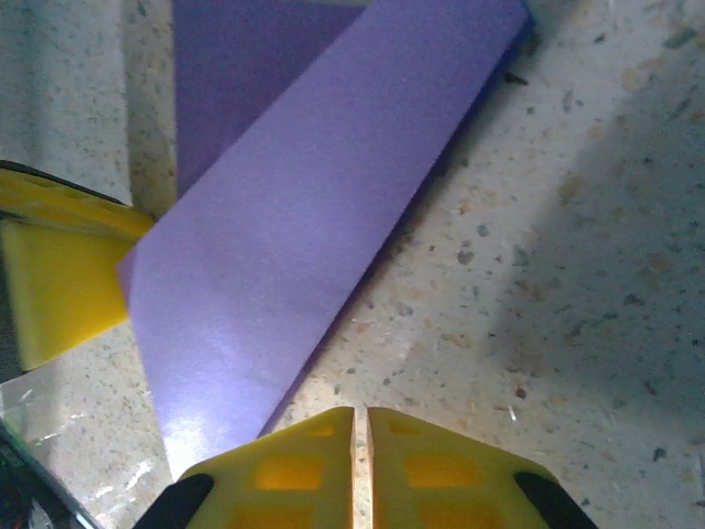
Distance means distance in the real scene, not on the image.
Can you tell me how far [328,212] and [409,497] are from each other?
53 mm

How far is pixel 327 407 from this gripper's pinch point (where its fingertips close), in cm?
2.1

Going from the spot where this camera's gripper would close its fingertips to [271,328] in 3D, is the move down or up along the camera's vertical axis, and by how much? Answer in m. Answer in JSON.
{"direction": "up", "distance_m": 0.020}

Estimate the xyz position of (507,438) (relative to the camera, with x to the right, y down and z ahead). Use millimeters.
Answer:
(30, 33, 84)

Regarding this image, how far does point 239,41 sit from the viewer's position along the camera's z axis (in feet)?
0.333

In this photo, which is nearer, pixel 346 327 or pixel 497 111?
pixel 497 111

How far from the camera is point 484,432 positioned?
8.6 centimetres

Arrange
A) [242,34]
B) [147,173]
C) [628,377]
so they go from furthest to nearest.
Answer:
[147,173] > [242,34] > [628,377]

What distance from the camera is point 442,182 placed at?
0.080 m

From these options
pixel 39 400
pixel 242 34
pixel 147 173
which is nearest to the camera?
pixel 242 34

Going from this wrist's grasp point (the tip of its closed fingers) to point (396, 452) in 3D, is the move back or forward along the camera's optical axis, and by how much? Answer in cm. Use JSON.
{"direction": "back", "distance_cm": 2.3}

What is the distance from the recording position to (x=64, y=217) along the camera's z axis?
0.108 meters

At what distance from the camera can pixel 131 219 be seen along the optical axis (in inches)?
5.15

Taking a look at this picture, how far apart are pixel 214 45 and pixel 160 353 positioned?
0.266ft

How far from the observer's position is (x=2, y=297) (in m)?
0.093

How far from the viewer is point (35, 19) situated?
16.0cm

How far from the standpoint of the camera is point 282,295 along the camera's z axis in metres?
0.100

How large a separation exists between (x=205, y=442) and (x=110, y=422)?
0.117m

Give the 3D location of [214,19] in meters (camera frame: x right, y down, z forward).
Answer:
(-0.034, -0.061, 0.105)

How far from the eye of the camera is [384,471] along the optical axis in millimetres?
64

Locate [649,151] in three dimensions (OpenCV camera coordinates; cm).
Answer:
(4.2, -1.7, 6.0)

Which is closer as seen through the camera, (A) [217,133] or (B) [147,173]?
(A) [217,133]

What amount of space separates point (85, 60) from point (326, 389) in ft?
0.450

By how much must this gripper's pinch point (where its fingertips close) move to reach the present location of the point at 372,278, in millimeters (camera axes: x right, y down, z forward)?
(3, -33, 1)

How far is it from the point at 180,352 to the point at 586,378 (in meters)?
0.096

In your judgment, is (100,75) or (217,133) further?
(100,75)

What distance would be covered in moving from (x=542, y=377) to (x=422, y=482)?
0.028m
